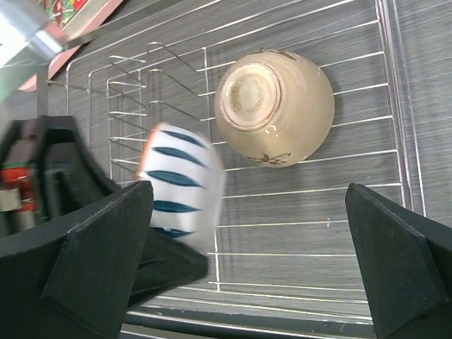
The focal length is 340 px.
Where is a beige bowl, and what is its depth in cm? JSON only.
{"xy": [273, 105], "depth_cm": 27.5}
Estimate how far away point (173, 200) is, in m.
0.196
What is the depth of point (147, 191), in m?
0.144
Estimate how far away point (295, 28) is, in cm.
37.0
